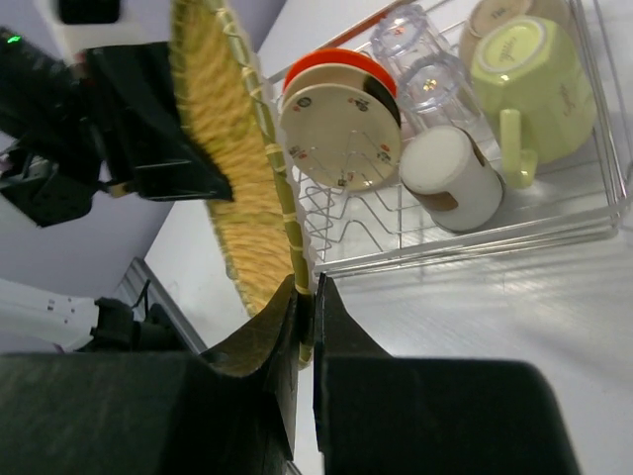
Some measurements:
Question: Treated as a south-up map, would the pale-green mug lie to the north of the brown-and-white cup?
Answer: no

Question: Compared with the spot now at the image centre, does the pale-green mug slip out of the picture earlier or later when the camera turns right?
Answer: later

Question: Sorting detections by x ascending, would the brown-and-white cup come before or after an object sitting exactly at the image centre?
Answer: after

